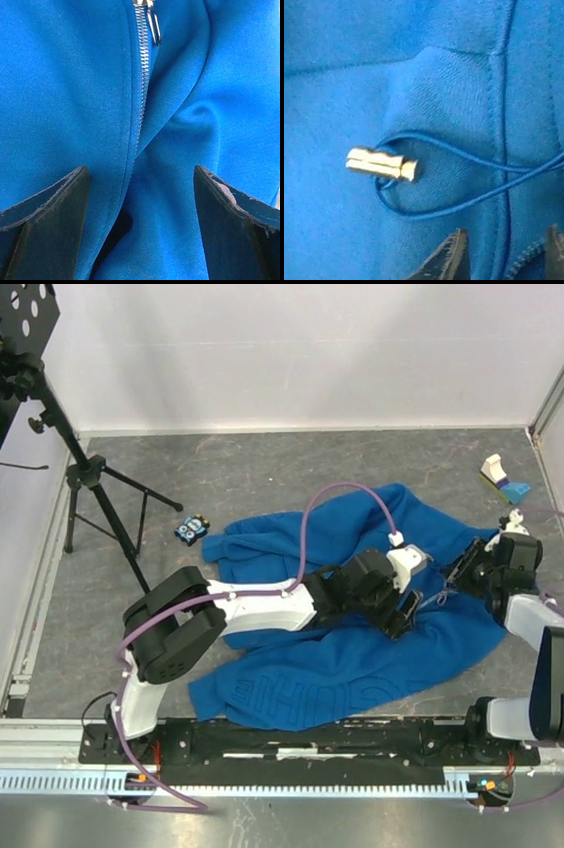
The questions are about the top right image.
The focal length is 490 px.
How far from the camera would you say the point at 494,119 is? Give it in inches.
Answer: 6.0
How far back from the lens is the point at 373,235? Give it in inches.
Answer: 7.3
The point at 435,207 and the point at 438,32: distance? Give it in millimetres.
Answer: 58
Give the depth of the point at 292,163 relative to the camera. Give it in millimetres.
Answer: 213
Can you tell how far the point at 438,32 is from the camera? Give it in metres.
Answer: 0.166
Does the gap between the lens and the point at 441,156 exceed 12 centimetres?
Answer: yes
